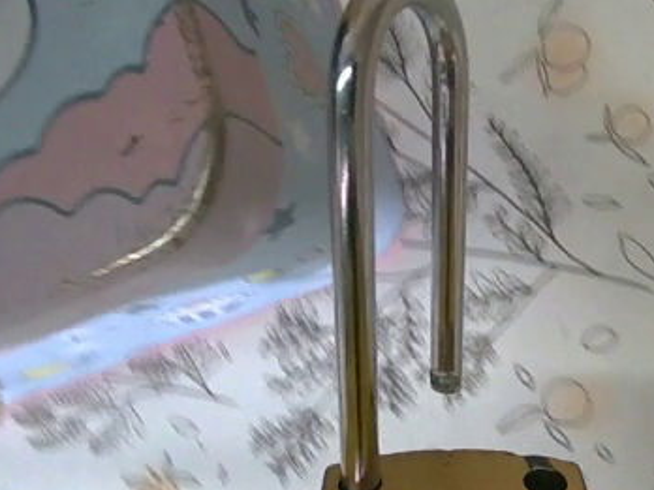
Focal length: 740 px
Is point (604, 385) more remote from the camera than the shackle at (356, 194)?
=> yes
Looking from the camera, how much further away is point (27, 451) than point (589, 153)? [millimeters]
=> about 54 mm
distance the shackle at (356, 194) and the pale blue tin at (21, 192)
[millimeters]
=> about 44 mm
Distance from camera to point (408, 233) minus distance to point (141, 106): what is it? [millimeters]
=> about 61 mm
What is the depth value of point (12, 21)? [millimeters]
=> about 97 mm
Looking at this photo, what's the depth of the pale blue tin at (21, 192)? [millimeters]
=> about 95 mm
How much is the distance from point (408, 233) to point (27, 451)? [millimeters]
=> about 112 mm
